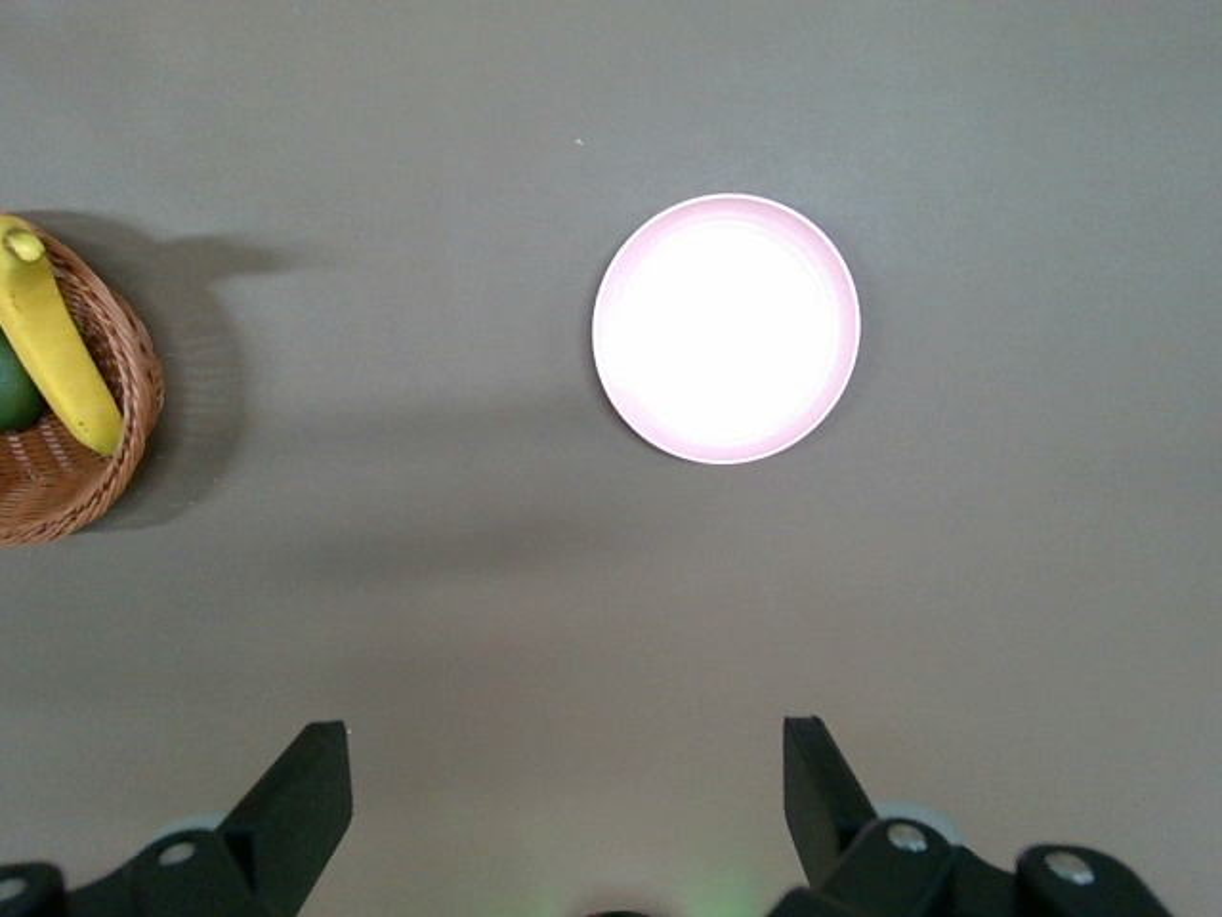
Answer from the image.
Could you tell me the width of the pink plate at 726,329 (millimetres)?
Maybe 199 mm.
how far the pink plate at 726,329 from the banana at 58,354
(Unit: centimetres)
Somewhere around 47.7 cm.
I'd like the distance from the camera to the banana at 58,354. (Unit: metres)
It's roughly 0.513 m from the lens.
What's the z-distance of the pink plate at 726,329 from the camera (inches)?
22.0 in from the camera.
